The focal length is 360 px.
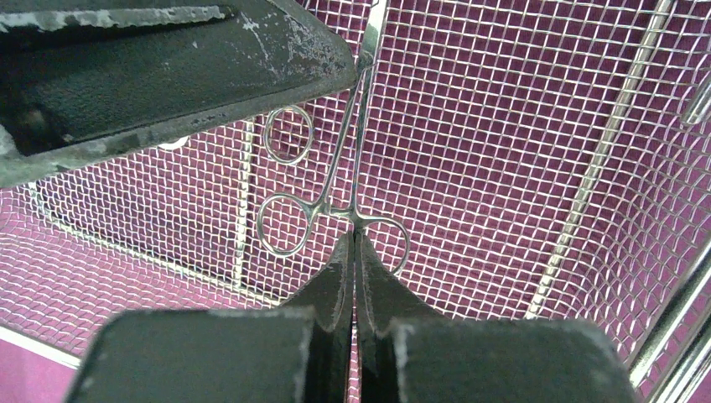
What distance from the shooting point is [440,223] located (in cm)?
16.6

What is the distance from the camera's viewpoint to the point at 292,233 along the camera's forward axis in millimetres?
188

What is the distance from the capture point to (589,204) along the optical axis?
0.146 metres

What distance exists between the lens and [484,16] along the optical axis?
13.7cm

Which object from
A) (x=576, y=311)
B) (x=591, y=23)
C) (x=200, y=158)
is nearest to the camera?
(x=591, y=23)

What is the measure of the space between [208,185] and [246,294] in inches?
2.63

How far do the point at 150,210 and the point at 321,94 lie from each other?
0.165 m

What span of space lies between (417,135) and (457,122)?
0.057ft

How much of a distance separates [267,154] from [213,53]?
99mm

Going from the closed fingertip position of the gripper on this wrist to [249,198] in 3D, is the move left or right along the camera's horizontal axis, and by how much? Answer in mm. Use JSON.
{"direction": "left", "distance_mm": 56}

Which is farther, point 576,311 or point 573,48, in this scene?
point 576,311

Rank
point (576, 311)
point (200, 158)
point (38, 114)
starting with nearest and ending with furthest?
point (38, 114) → point (576, 311) → point (200, 158)

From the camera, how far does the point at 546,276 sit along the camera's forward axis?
0.525 ft

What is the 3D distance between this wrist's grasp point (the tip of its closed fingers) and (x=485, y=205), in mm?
60

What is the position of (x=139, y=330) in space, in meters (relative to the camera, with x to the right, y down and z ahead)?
(-0.020, 0.012, 0.032)

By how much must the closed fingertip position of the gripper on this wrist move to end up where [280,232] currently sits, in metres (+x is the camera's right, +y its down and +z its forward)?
(-0.039, -0.001, 0.040)

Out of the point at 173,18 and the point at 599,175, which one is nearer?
the point at 173,18

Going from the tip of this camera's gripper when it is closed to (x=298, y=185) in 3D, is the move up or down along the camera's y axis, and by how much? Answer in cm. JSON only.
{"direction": "up", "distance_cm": 2.5}

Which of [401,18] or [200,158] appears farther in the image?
[200,158]

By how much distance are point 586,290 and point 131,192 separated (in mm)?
245

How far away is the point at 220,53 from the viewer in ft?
0.276

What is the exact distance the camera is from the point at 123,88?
7.3 cm

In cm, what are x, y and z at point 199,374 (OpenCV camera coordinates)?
(-1.3, 1.4, 3.0)

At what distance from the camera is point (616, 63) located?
5.11 inches

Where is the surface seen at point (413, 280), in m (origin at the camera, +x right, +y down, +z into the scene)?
(0.027, 0.039, 0.179)

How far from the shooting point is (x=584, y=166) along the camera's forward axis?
14.3 centimetres

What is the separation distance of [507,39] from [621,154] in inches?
2.45
